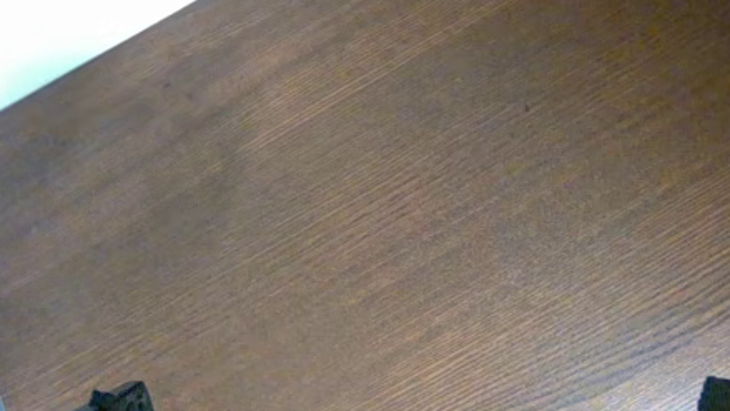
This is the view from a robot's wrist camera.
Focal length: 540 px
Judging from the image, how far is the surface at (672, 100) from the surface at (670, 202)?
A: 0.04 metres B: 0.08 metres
B
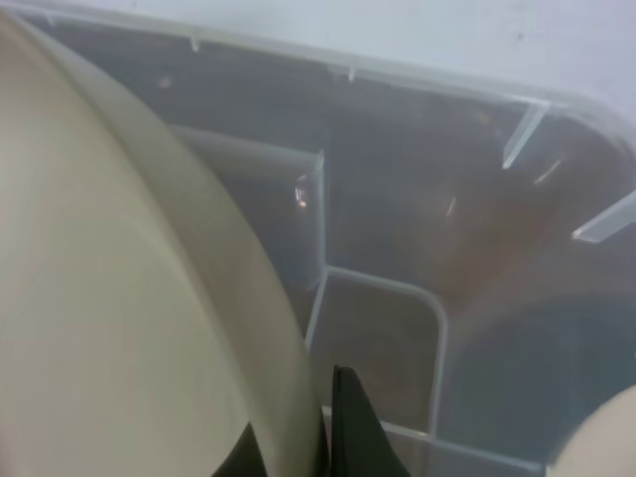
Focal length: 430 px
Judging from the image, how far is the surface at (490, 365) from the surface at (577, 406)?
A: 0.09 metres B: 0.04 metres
B
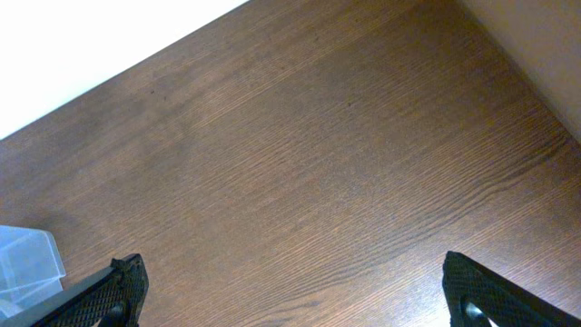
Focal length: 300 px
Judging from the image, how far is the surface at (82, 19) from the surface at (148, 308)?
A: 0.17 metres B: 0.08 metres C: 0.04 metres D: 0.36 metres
D
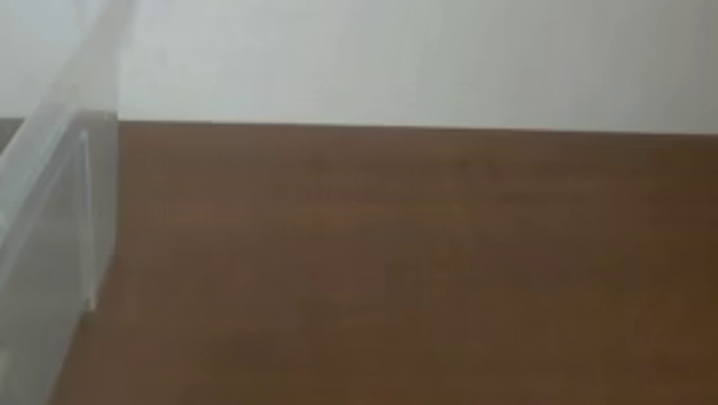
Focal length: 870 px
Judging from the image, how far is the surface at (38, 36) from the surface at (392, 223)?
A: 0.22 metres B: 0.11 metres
A
